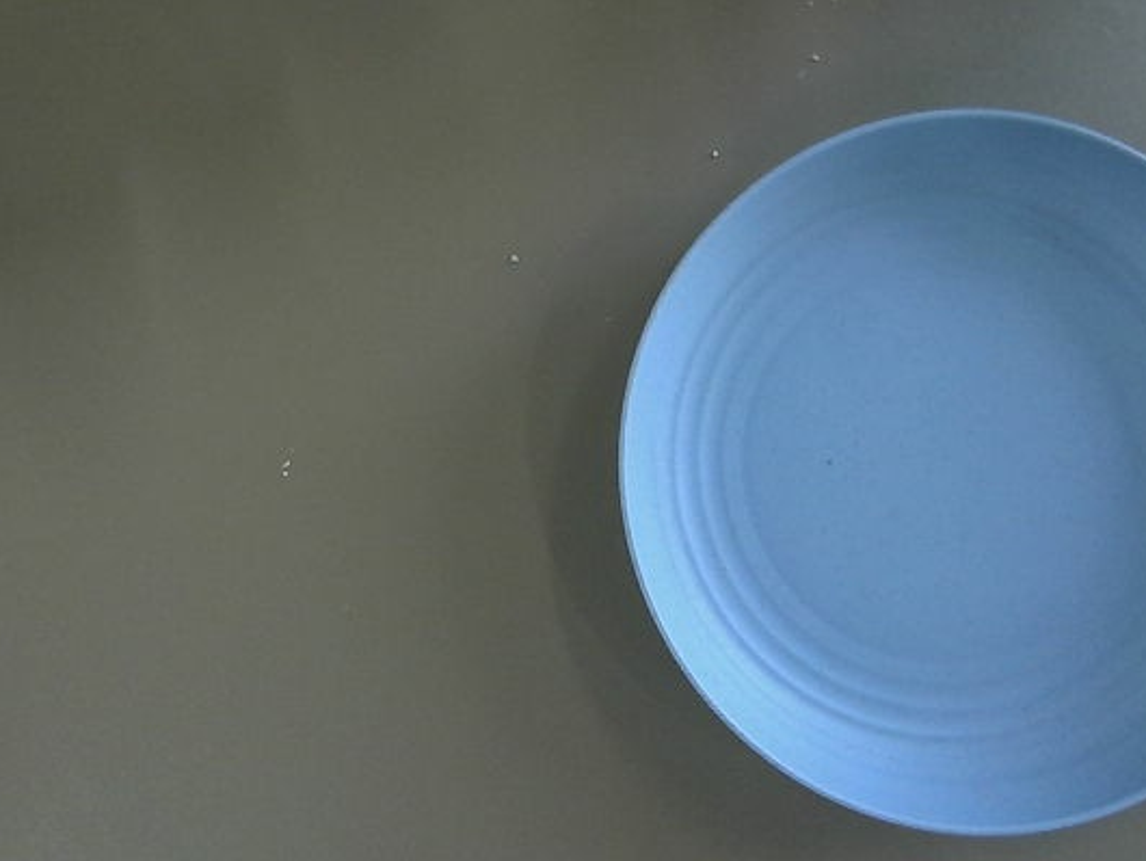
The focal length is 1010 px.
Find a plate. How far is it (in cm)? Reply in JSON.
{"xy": [900, 442], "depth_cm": 33.7}
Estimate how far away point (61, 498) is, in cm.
34.5
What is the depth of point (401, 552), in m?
0.342
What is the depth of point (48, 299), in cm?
34.9
